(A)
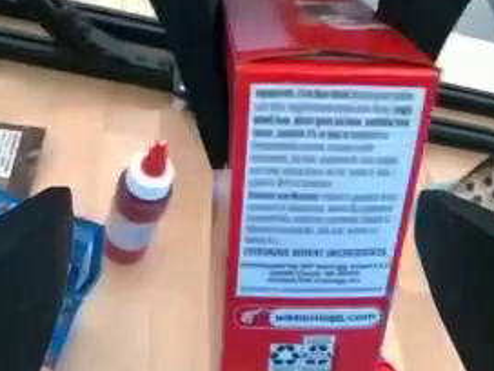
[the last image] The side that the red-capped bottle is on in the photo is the left.
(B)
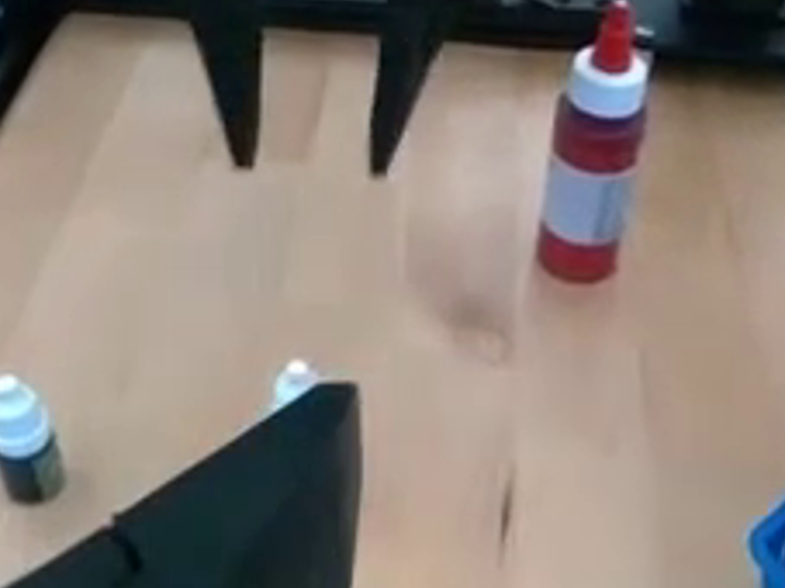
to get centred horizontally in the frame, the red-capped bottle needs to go left.
